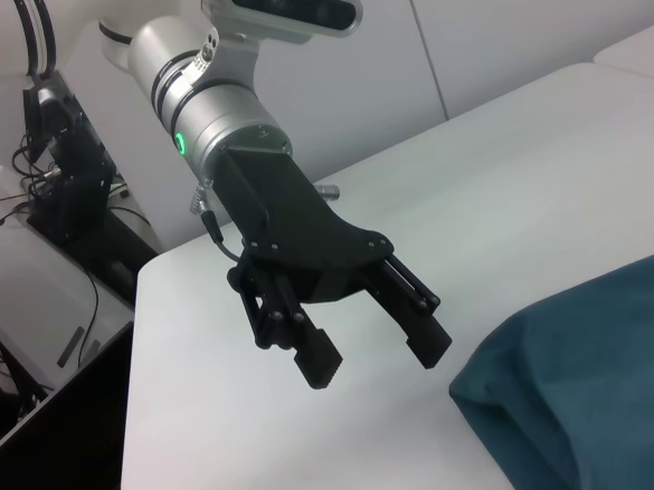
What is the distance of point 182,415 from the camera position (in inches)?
19.98

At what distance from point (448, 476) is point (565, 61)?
64.0cm

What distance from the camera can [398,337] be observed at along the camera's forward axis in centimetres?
48.6

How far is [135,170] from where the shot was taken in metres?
0.78

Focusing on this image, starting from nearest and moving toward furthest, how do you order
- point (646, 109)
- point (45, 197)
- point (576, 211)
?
point (576, 211), point (646, 109), point (45, 197)

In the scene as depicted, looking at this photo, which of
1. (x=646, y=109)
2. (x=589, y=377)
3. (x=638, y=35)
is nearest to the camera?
(x=589, y=377)

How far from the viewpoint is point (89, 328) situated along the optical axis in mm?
1654

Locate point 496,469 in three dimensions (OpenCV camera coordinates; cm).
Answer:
(8.9, 11.8, 35.8)

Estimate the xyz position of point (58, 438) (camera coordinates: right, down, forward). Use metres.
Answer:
(-0.228, 0.165, 0.587)

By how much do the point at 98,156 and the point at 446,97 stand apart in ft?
3.10

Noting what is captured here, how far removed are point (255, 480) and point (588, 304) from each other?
0.736 ft

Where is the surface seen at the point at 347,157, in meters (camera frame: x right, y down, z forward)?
(0.025, -0.109, 0.846)

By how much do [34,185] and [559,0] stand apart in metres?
1.28

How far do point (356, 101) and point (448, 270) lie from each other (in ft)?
1.16

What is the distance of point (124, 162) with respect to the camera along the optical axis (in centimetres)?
77.2

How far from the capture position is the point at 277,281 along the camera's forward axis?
0.30 meters

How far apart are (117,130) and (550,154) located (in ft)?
1.50

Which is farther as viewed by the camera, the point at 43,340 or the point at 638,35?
the point at 43,340

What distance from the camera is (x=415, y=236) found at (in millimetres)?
604

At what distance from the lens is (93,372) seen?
615mm

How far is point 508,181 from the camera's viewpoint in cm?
62.4

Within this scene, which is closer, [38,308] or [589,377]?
[589,377]

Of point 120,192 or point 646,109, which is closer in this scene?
point 646,109
